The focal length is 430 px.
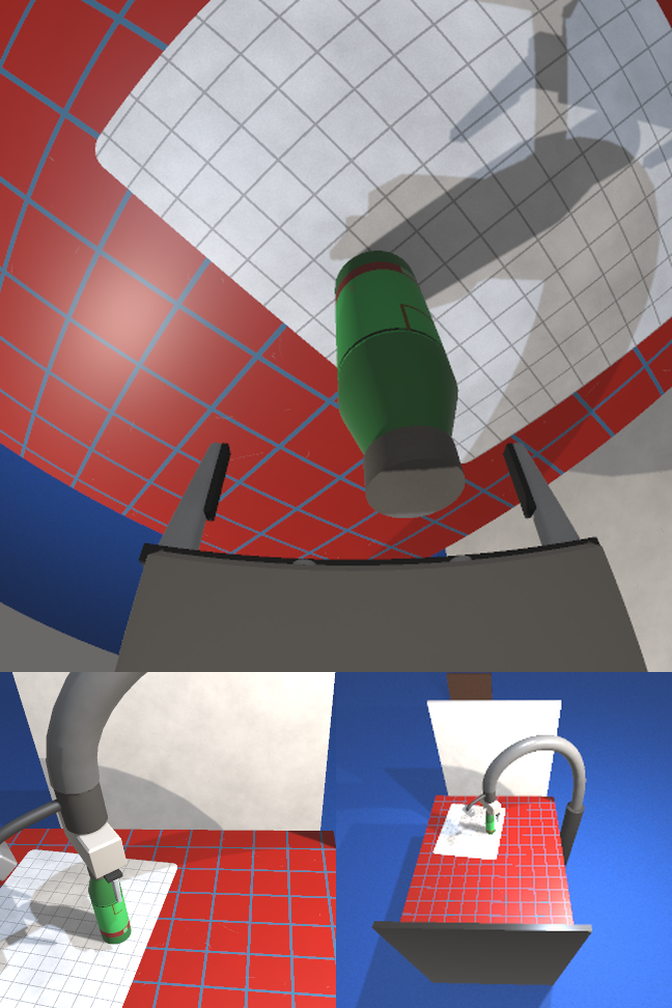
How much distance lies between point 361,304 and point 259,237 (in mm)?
72

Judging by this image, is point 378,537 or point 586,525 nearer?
point 378,537

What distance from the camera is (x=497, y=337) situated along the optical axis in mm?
250

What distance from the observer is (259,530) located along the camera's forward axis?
1.191 feet

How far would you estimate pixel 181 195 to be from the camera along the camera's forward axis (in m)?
0.20

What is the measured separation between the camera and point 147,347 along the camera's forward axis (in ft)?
0.82

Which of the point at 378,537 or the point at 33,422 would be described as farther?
the point at 378,537

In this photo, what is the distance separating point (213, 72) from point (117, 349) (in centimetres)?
17.6

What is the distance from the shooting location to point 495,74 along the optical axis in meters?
0.17

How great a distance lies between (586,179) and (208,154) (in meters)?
0.20

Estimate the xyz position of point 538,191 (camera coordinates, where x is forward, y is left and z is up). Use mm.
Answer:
(200, -106, 76)

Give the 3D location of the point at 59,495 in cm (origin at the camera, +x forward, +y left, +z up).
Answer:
(143.6, 113.7, -65.0)

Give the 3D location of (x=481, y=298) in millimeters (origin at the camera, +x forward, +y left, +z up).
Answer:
(235, -83, 21)

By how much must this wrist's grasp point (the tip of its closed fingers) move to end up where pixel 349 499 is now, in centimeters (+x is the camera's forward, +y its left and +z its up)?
(20.3, 0.0, -9.7)

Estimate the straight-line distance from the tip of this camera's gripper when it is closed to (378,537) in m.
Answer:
0.28

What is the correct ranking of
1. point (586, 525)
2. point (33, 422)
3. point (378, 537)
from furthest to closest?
point (586, 525), point (378, 537), point (33, 422)

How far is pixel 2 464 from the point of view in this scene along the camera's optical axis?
135.0 cm

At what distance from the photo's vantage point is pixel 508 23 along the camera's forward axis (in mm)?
154

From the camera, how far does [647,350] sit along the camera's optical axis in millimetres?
260

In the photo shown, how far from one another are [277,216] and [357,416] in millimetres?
116

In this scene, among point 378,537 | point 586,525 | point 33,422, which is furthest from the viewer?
point 586,525

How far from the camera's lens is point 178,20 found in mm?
153

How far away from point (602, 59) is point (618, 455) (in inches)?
21.83

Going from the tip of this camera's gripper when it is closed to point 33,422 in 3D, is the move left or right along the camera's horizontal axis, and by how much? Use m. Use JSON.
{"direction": "left", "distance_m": 0.259}

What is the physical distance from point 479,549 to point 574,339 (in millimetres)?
521
